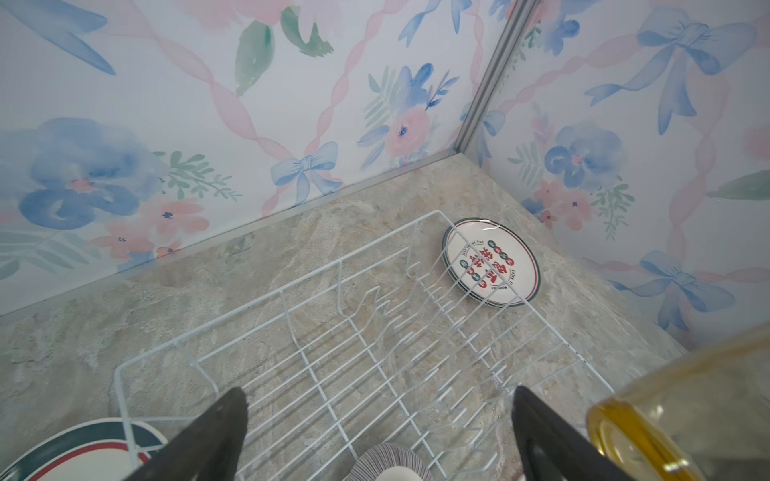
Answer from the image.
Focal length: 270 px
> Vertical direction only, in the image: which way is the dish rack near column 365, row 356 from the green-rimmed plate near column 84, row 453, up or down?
up
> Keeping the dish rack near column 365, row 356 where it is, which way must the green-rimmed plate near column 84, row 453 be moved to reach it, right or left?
right
